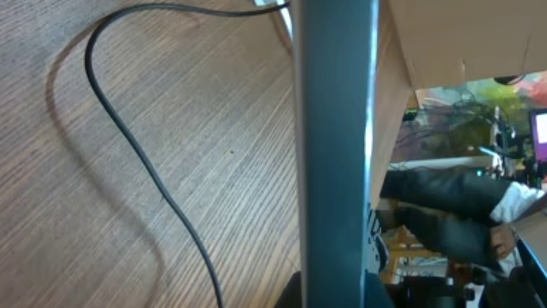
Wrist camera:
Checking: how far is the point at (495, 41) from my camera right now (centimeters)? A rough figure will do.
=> 79
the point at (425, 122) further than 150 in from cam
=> no
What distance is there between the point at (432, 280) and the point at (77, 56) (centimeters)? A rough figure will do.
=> 41
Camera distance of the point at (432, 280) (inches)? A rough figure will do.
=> 20
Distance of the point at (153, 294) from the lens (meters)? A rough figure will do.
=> 0.34
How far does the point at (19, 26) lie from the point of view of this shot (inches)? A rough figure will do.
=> 11
